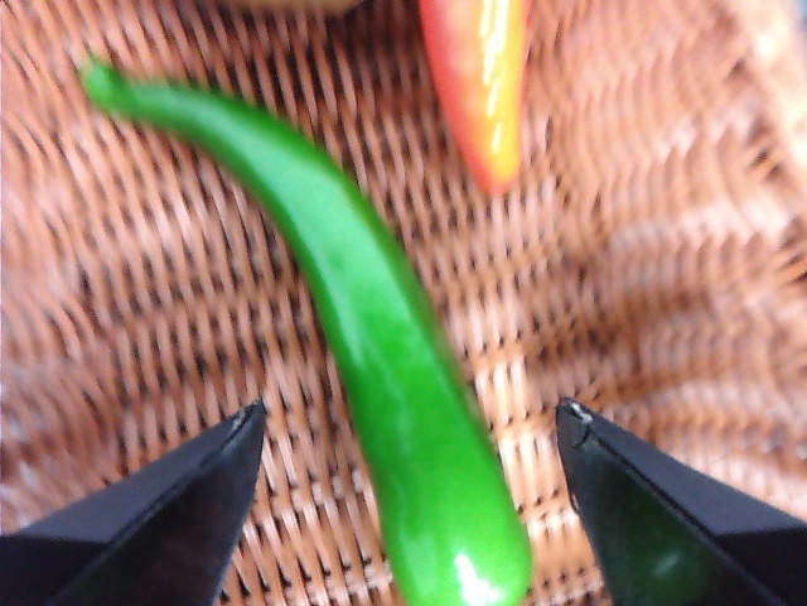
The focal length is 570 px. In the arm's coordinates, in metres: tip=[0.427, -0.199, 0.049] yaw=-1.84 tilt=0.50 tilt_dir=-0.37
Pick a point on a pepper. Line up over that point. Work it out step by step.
Pepper: at (391, 365)
Going straight down, the gripper lands at: (412, 419)
Gap right in the image ≈ -0.005 m
Gap up in the image ≈ 0.013 m
Image right, in the arm's axes = (cos(yaw), sin(yaw)) = (cos(-1.84), sin(-1.84)) = (-0.266, -0.964)
Image up, in the arm's axes = (-sin(yaw), cos(yaw)) = (0.964, -0.266)
Move = gap right · image right + gap up · image up = -0.005 · (-0.266, -0.964) + 0.013 · (0.964, -0.266) = (0.014, 0.001) m
Goal = tip + move = (0.427, -0.199) + (0.014, 0.001) = (0.441, -0.198) m
Distance to move = √(0.014² + 0.001²) = 0.014 m
Lined up already (within 0.02 m)? 0.014 < 0.02, so yes
